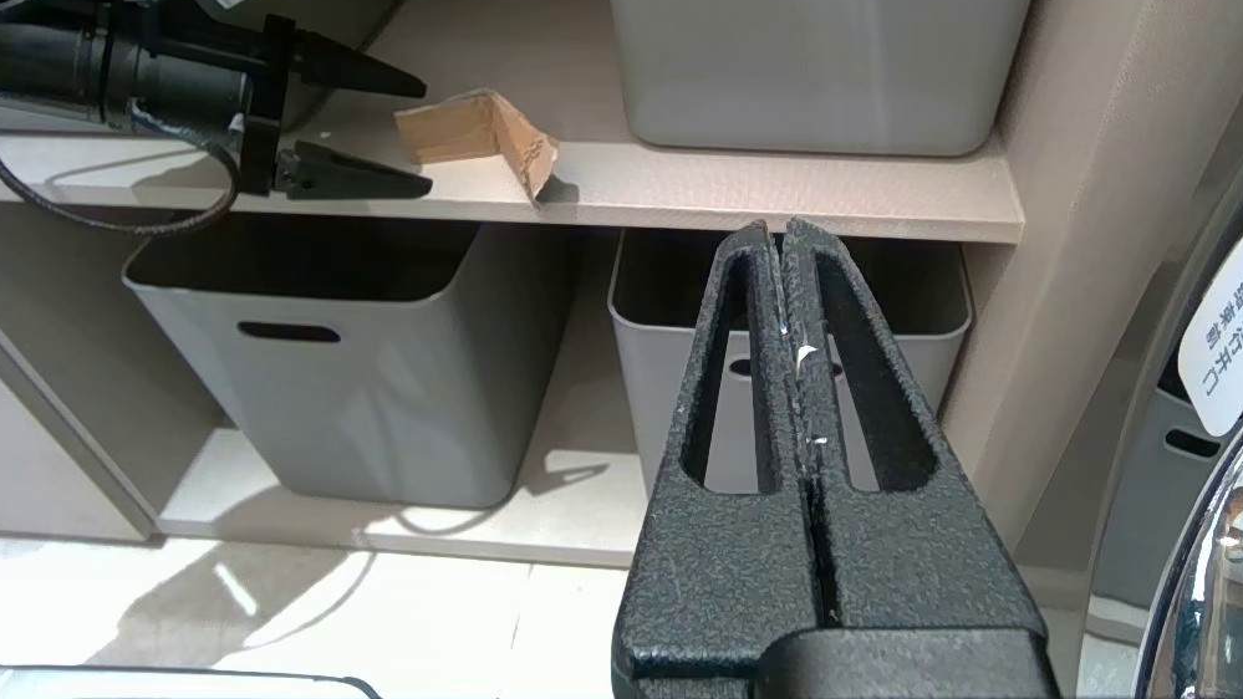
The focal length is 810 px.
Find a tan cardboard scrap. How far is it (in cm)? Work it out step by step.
Position in the image: (474, 126)
Opposite edges: (468, 159), (490, 90)
Span in pixels = √((490 - 468)² + (159 - 90)²) = 72 px
Real span ≈ 4.7 cm
Distance = focal length × real span / span in pixels = 810 × 4.7 / 72 = 52.9 cm
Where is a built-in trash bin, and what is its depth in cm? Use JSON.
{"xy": [363, 328], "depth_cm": 59.3}
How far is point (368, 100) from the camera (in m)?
0.562
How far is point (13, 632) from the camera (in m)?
0.738
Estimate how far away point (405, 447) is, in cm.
70.4
